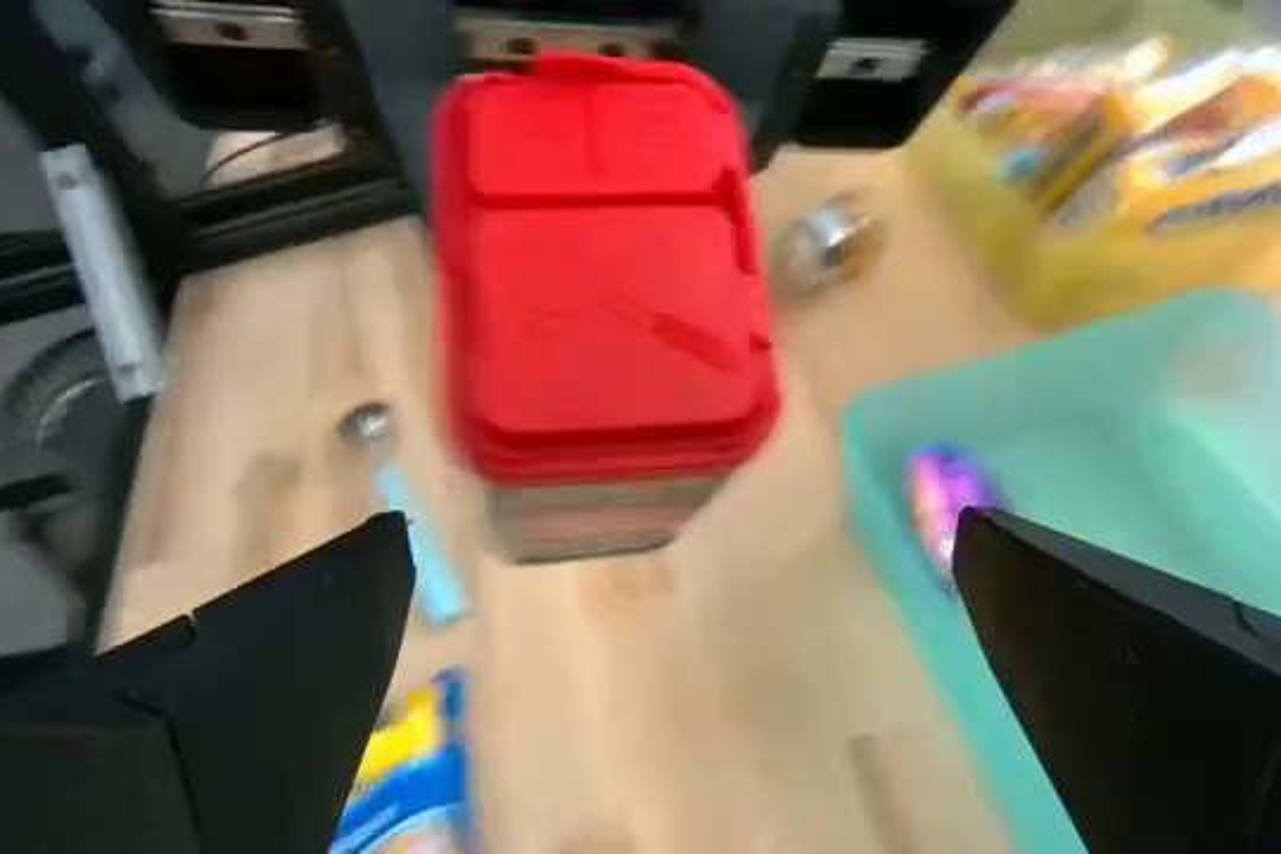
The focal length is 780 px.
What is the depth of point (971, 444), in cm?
35.9
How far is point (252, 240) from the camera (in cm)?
54.0
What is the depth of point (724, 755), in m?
0.300
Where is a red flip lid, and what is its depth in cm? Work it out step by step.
Pixel: (613, 380)
Edges: (442, 281), (754, 254)
Apparent size = √((754 − 442)² + (281 − 254)²) = 313 px
True size ≈ 4.3 cm
Depth = focal length × true size / apparent size = 780 × 4.3 / 313 = 10.7 cm
